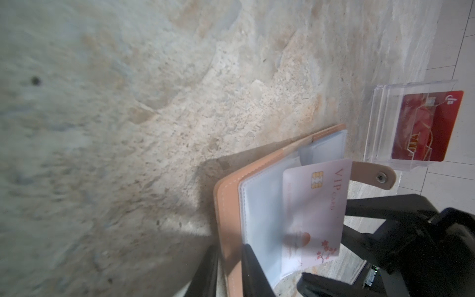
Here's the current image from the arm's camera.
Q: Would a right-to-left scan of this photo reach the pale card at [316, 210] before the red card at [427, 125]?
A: No
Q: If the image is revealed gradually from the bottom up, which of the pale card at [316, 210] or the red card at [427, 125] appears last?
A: The red card
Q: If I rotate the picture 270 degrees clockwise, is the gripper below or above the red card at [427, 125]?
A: Below
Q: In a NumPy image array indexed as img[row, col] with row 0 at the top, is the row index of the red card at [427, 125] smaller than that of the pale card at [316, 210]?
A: Yes
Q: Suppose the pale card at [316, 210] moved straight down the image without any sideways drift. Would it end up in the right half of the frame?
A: Yes
